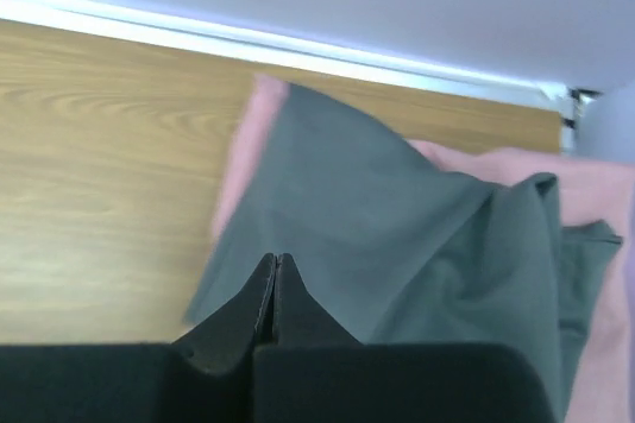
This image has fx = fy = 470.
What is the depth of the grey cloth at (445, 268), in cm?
29.5
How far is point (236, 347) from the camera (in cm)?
7.7
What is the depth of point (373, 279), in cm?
27.4
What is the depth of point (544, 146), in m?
0.399
